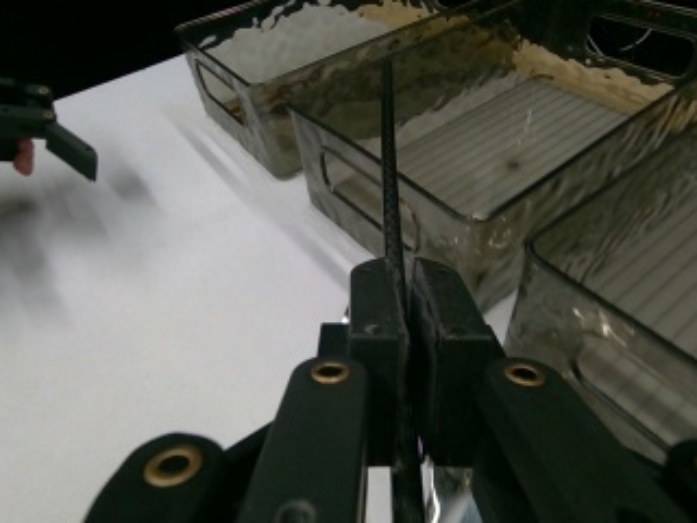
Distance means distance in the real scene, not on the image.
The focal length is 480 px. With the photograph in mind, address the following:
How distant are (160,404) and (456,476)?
148 millimetres

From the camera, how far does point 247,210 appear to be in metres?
0.339

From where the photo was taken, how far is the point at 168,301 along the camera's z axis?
0.287m

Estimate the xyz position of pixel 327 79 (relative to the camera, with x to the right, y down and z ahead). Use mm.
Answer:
(-13, -114, 296)

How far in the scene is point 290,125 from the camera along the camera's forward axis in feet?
1.084

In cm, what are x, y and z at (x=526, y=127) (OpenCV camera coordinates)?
(13.9, -10.5, 37.0)

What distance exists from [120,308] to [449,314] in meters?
0.262

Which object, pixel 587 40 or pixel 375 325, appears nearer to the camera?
pixel 375 325

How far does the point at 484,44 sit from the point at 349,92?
0.424 feet

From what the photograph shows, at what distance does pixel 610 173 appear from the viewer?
9.82 inches

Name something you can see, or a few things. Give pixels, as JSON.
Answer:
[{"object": "chopstick", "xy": [390, 164]}]

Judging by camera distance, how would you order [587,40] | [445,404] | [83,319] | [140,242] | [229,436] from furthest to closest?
1. [587,40]
2. [140,242]
3. [83,319]
4. [229,436]
5. [445,404]

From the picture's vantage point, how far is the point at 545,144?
35.0 cm

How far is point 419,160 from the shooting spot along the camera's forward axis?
356 millimetres

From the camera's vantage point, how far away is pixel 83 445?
230 millimetres

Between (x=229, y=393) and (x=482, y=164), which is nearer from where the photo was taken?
(x=229, y=393)

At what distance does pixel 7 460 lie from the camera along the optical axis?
22.9cm

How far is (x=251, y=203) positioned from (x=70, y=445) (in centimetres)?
18.5
